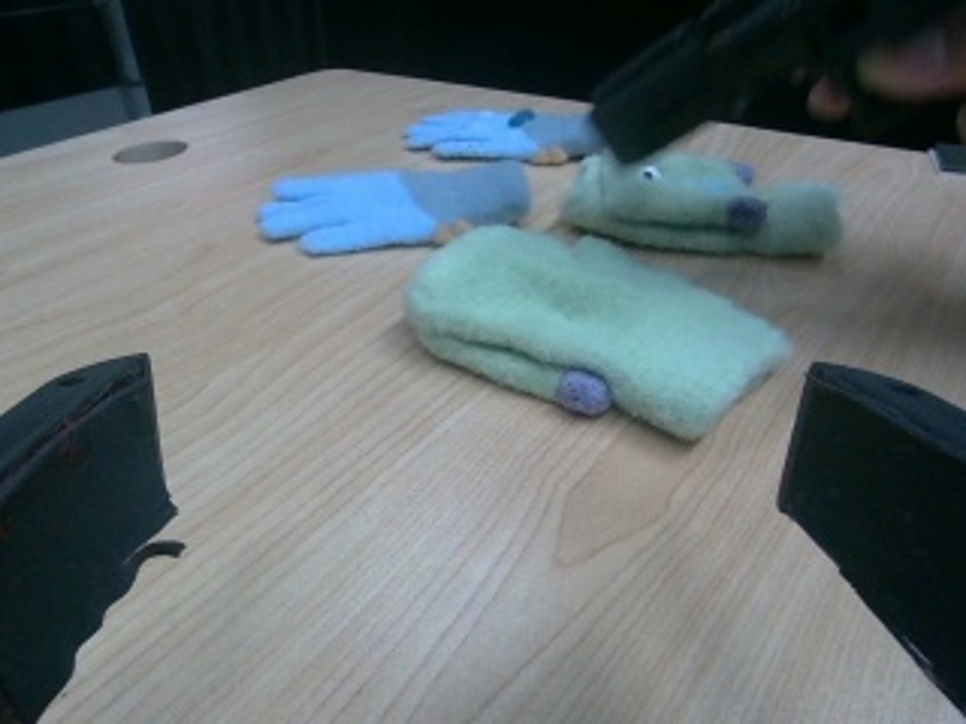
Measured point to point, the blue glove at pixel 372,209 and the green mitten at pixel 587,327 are fifteen centimetres apart.
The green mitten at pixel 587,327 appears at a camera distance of twenty centimetres.
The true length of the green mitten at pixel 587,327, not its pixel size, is eleven centimetres.
